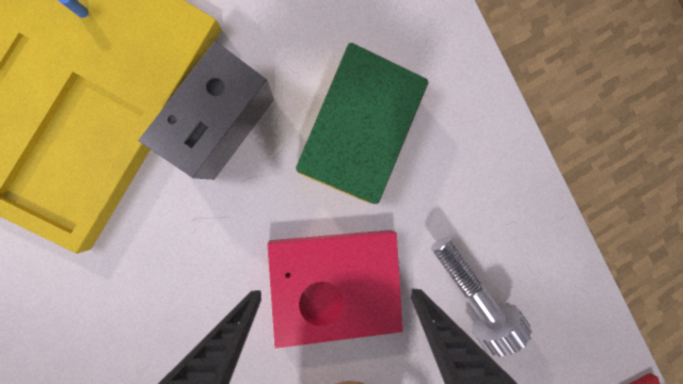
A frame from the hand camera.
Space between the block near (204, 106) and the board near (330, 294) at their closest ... 0.059 m
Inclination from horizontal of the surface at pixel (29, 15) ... 0 degrees
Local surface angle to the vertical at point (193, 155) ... 90 degrees
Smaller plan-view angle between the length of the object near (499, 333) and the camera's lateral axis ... 54 degrees
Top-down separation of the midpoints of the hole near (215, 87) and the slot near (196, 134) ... 0.030 m
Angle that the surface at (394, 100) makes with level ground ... 0 degrees
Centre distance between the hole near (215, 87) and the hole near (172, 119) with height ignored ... 0.031 m
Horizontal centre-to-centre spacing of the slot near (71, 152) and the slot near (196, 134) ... 0.086 m
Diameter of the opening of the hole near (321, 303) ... 0.032 m
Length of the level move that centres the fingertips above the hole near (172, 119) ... 0.130 m
